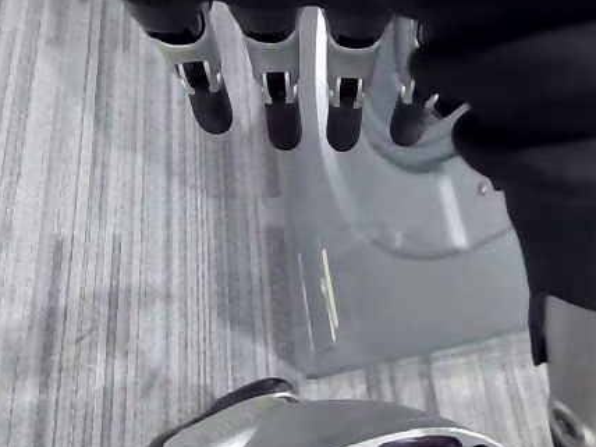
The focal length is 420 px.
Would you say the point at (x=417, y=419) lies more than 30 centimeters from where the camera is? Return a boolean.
false
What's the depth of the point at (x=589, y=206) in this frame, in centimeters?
4.9 centimeters.
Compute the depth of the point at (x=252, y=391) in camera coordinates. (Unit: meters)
Somewhere near 0.575 meters.
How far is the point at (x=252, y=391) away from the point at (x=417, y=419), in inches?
That's roughly 18.1 inches.
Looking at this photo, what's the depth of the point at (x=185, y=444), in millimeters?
Its depth is about 543 millimeters.
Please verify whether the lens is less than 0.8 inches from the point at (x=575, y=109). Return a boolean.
false
